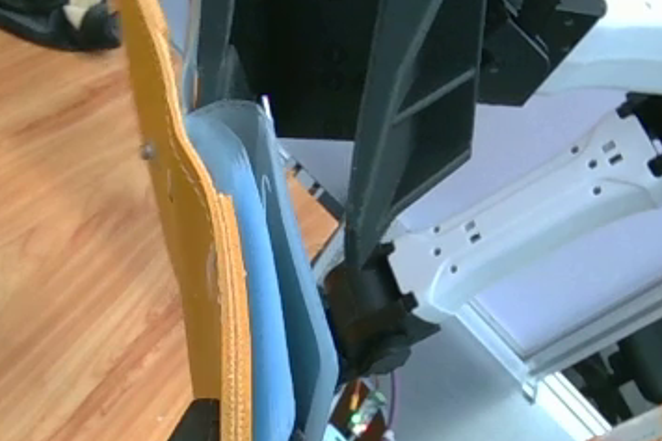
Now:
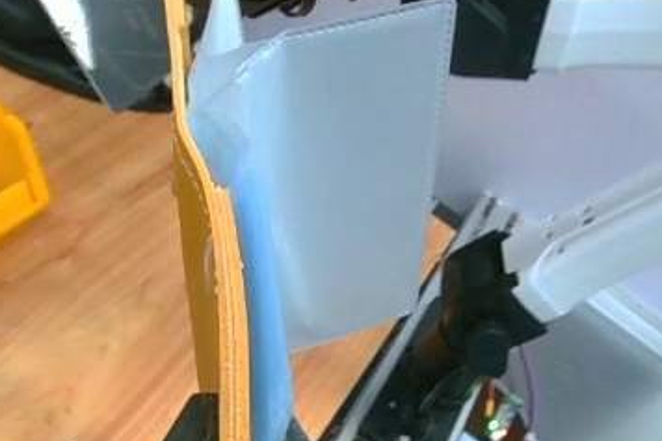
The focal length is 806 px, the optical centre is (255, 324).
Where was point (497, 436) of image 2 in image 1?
[358, 430]
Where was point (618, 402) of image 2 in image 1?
[466, 408]
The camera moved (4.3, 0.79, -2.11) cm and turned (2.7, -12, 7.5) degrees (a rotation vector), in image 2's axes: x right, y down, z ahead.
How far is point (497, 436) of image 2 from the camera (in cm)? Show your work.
Match in image 1: (358, 430)
Lens distortion: small
With the camera's turn undone = (358, 430) rotated by (-2.7, 12, -7.5) degrees = (555, 449)
Parallax in x = 555 - 497 = 58 px
Pixels from centre = 555 - 255 = 300 px
Depth = (focal length * move right - pixels from centre * move ahead) / parallax = (806 * 4.3 - 300 * (-2.11)) / 58 = (3465.8 - (-633)) / 58 = 4098.8 / 58 = 70.7 cm
